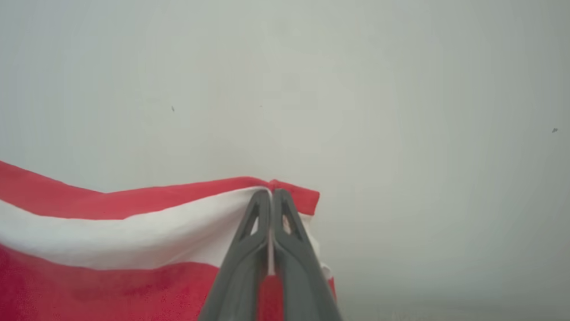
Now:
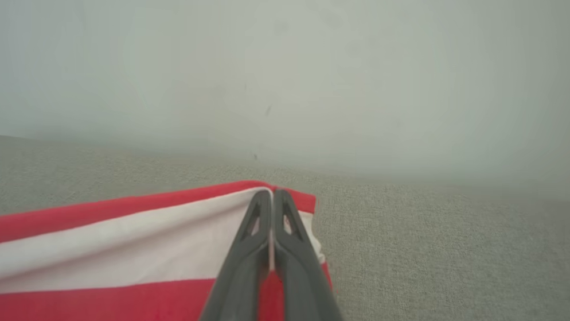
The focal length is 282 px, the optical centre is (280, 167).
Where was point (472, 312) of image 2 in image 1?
out of view
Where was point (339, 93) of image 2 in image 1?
[337, 227]
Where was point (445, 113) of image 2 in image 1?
[422, 243]
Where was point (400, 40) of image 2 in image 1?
[377, 191]
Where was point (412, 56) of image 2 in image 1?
[387, 202]
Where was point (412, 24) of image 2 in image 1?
[383, 181]
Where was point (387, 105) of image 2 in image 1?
[375, 236]
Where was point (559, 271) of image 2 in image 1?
out of view
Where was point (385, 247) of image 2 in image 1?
out of view
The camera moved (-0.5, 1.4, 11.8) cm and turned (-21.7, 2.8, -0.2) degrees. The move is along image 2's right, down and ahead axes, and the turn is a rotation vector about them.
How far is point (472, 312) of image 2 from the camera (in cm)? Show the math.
Match in image 1: out of view, so can't triangulate
Depth by eye ≈ 19.3 cm
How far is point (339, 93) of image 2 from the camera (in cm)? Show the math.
Match in image 1: (337, 227)
Lens distortion: small
With the camera's turn undone = (337, 227) rotated by (21.7, -2.8, 0.2) degrees = (322, 119)
Parallax in y = 119 − 93 = 26 px
Pixels from centre = 119 − 167 = -48 px
Depth = (focal length × move down − pixels from centre × move ahead) / parallax = (282 × 1.4 − (-48) × 11.8) / 26 = (394.8 − (-566.4)) / 26 = 961.2 / 26 = 37.0 cm
